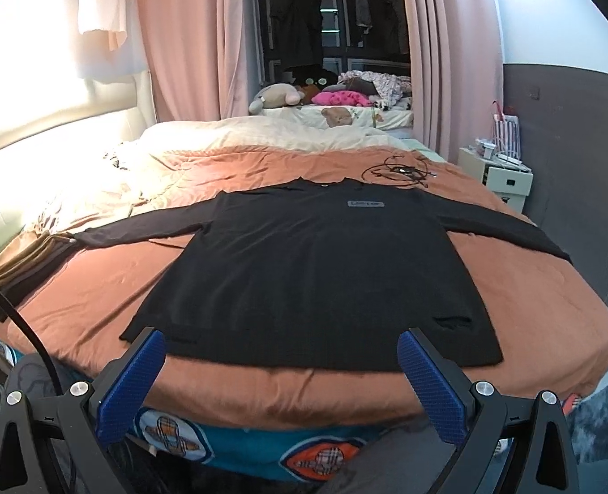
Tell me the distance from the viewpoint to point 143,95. 1402 mm
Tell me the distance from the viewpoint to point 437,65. 1490 mm
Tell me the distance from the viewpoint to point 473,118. 1680 mm
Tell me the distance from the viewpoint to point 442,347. 317 mm
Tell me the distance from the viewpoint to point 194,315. 378 mm
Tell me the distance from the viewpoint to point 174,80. 1456 mm
